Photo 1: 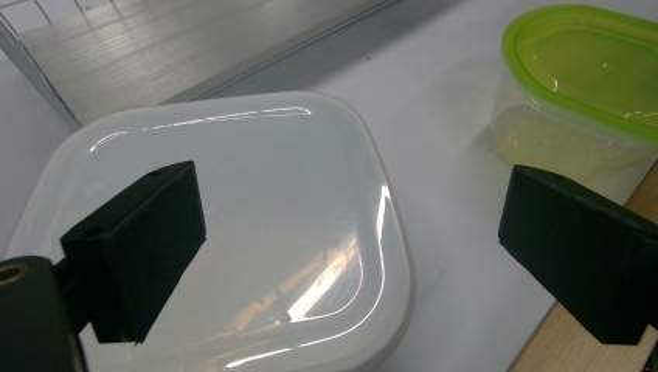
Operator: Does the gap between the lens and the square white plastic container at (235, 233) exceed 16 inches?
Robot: no
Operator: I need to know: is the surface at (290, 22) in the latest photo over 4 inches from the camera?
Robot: yes
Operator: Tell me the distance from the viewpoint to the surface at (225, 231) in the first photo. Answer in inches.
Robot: 7 inches
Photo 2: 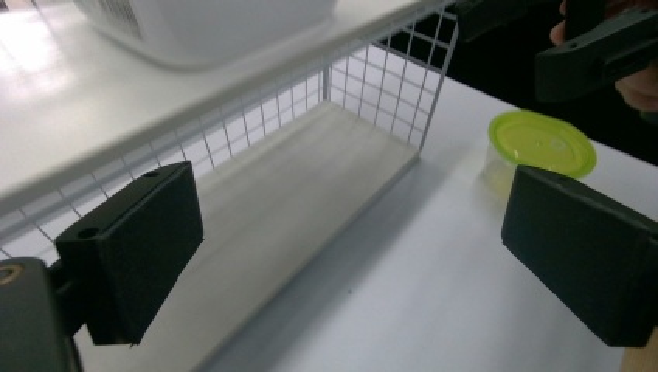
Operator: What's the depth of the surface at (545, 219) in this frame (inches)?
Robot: 3 inches
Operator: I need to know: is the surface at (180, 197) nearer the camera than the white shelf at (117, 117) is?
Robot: yes
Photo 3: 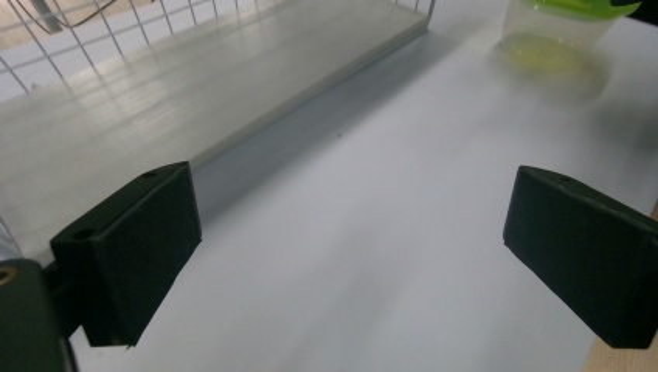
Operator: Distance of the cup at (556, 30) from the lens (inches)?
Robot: 12 inches
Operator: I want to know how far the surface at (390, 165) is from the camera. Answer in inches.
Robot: 10 inches
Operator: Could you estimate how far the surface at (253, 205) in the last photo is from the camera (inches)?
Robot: 9 inches
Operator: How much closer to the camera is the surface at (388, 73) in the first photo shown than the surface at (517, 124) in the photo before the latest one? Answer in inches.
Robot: 4 inches
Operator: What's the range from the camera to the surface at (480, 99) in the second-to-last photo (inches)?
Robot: 20 inches
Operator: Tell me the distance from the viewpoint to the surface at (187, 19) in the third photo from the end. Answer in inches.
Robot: 11 inches
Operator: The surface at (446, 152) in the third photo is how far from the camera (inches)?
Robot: 10 inches
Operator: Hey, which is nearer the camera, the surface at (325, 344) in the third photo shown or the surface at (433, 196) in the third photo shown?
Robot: the surface at (325, 344) in the third photo shown
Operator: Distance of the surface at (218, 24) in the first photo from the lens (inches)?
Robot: 11 inches
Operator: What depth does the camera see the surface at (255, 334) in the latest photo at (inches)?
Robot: 7 inches
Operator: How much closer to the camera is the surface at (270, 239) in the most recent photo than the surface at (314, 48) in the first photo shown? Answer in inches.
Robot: 3 inches
